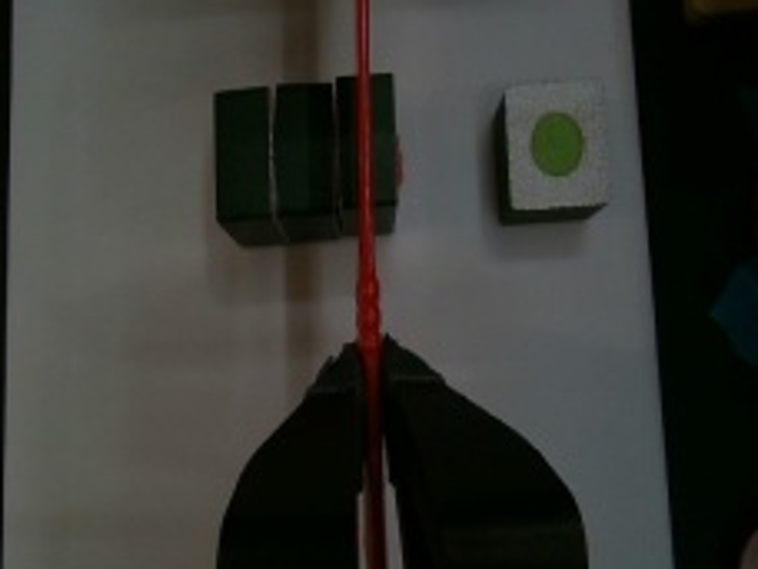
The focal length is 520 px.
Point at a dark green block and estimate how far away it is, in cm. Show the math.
Position in the image: (304, 138)
Endpoints: (277, 163), (334, 161)
Span in the image = √((334 − 277)² + (163 − 161)²) = 57 px
Actual span ≈ 2.0 cm
Distance = focal length × actual span ÷ span in the image = 520 × 2.0 ÷ 57 = 18.2 cm
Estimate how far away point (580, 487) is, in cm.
20.4
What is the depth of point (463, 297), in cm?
21.2
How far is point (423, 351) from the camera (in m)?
0.211
